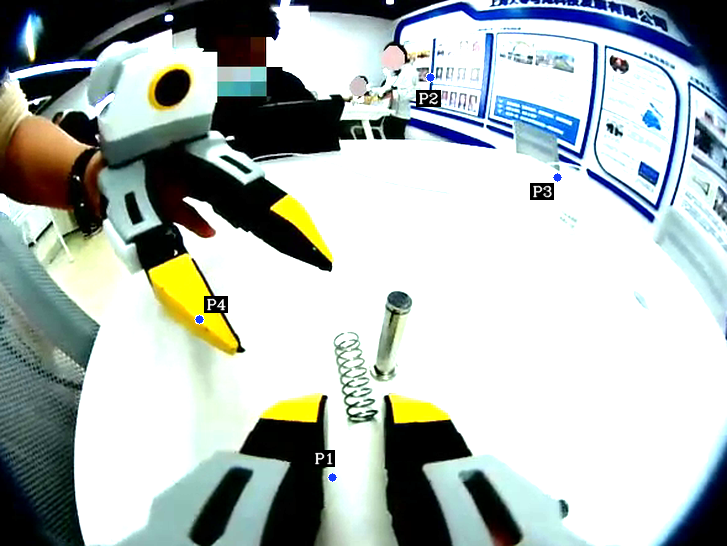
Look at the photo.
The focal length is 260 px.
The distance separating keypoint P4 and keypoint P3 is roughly 947 millimeters.
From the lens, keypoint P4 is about 79 millimeters away.
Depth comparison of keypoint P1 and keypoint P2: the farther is keypoint P2.
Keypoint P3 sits 634 millimeters from the camera.
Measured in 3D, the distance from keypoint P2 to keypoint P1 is 3877 millimeters.
